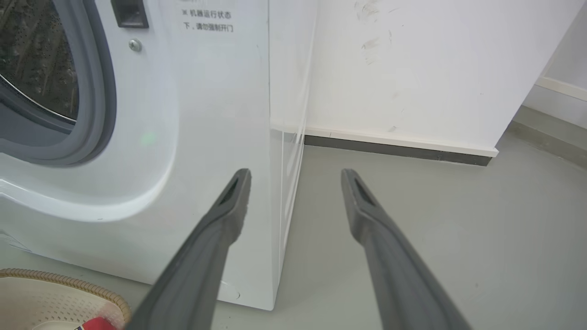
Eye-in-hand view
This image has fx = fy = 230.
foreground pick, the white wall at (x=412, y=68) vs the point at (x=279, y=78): The point at (x=279, y=78).
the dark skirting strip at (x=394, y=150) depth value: 83.1 centimetres.
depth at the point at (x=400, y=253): 6.8 centimetres.
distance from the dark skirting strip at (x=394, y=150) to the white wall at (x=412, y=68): 28.8 centimetres.
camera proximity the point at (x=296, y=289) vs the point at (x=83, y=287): The point at (x=83, y=287).
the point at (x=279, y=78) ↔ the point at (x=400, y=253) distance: 14.5 centimetres.
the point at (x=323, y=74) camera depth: 72.1 centimetres.
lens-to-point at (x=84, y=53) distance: 16.8 centimetres.
